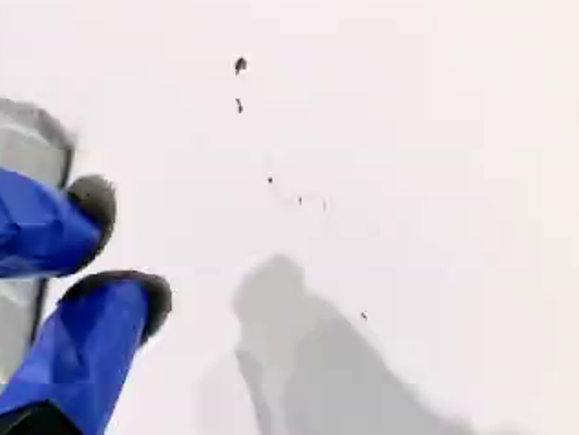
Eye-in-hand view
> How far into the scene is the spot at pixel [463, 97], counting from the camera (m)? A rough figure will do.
0.13 m or so.
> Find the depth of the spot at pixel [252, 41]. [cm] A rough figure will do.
Maybe 17 cm.
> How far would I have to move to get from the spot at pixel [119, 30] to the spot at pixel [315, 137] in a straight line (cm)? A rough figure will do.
Around 9 cm.
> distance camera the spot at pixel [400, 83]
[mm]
It's about 136 mm away.
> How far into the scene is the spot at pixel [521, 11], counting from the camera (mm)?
About 120 mm from the camera.
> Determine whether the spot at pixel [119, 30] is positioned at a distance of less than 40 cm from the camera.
Yep.
